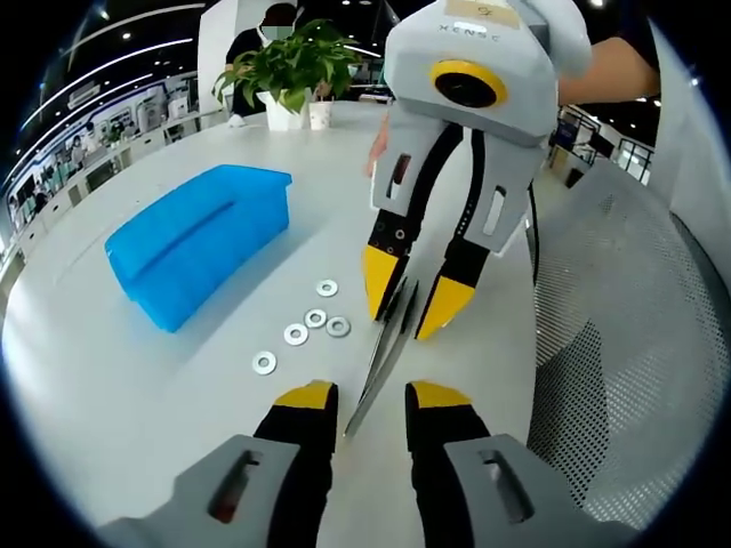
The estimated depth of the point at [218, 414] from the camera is 10.0 cm.
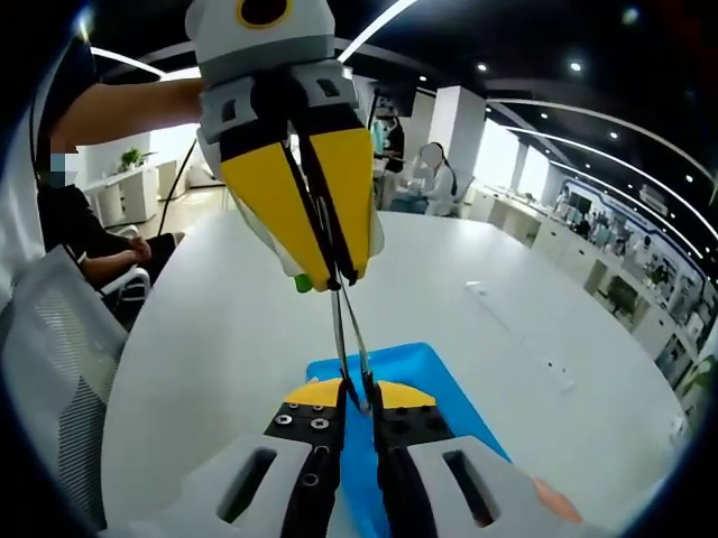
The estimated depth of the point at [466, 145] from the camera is 335.7 cm.
